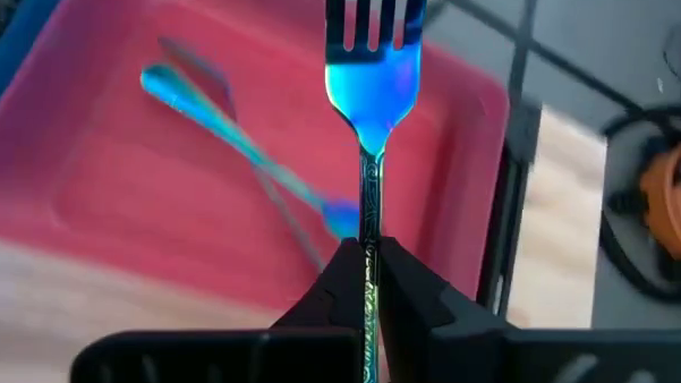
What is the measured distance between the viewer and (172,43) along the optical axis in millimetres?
245

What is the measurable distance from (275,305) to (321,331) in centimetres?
21.7

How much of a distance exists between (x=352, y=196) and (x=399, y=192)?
0.039 metres

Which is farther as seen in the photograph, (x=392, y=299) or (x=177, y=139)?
(x=177, y=139)

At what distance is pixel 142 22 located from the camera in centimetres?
24.0

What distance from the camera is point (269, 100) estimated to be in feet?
0.860

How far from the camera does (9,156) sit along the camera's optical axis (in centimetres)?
20.1

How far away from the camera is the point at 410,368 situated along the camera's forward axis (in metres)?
0.073

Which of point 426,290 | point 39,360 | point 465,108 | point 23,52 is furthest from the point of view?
point 465,108

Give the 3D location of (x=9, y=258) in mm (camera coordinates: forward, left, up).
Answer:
(198, 181, -37)

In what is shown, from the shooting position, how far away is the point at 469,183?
0.265 m

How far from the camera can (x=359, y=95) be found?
0.090 meters

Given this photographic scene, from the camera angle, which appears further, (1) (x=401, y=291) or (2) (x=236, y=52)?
(2) (x=236, y=52)

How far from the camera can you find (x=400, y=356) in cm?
7.9

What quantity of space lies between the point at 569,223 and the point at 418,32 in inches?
12.59

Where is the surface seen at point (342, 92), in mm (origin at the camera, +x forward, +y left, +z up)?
(90, -1, 24)

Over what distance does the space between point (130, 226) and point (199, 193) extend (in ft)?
0.145

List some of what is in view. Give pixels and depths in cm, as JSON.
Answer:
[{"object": "blue fork", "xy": [372, 75], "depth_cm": 9.0}]
